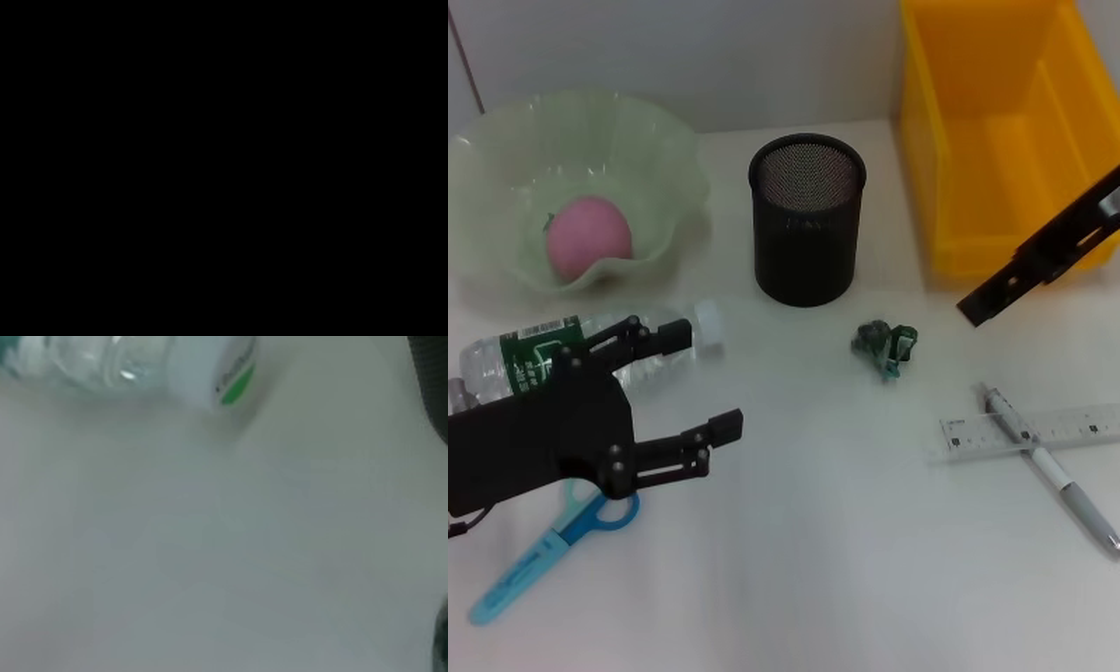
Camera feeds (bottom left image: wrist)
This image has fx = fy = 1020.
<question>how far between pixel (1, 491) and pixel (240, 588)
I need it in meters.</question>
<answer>About 0.098 m</answer>
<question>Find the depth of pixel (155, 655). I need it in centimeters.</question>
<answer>About 33.9 cm</answer>
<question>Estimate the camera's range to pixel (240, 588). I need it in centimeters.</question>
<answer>About 33.9 cm</answer>
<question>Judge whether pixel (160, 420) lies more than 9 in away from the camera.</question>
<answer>Yes</answer>
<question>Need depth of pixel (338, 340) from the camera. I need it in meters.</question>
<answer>About 0.361 m</answer>
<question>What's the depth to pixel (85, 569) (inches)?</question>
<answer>About 14.1 in</answer>
